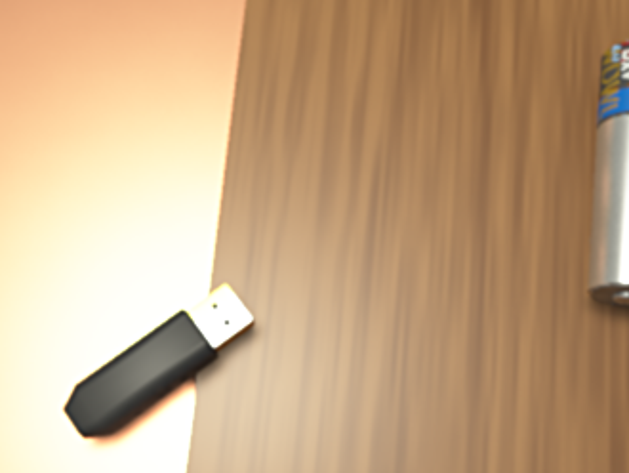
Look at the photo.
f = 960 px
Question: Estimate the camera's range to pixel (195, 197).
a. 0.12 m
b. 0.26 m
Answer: b

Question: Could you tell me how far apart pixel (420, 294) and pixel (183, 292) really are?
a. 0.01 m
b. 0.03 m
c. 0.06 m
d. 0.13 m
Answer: c

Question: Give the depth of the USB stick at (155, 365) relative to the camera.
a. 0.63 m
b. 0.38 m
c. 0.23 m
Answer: c

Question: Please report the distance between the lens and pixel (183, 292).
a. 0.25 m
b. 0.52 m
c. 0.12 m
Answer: a

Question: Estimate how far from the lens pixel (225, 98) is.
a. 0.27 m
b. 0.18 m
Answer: a

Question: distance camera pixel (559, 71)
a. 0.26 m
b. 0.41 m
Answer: a

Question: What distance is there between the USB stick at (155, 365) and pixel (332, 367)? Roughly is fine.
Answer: 0.04 m

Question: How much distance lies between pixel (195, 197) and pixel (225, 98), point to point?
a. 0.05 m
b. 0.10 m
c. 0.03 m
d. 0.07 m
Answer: c

